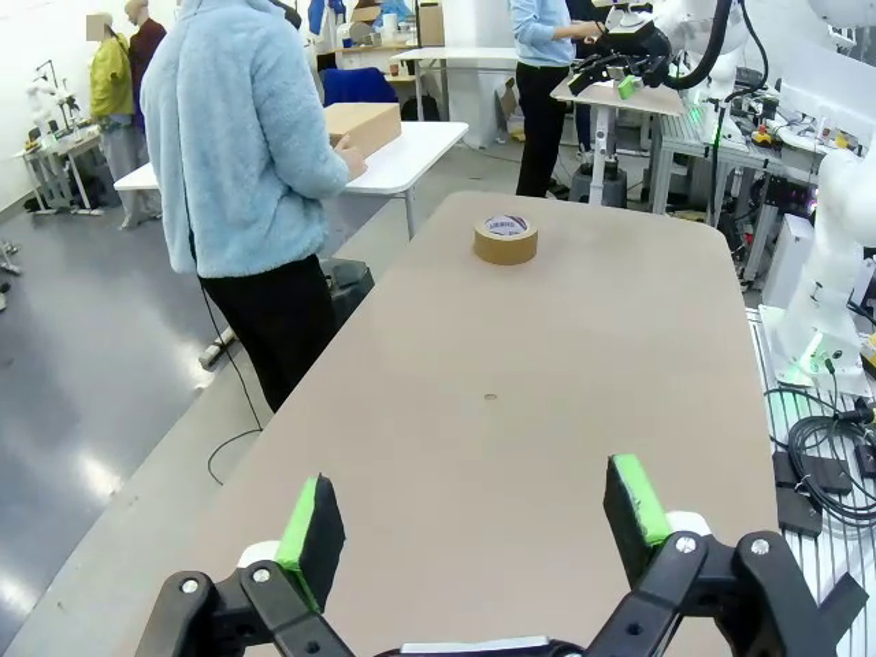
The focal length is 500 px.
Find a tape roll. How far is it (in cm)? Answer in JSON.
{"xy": [507, 240], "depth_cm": 79.5}
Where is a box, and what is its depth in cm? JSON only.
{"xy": [372, 123], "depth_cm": 130.8}
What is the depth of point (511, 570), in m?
0.42
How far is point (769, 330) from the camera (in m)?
0.85
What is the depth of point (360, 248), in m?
2.70
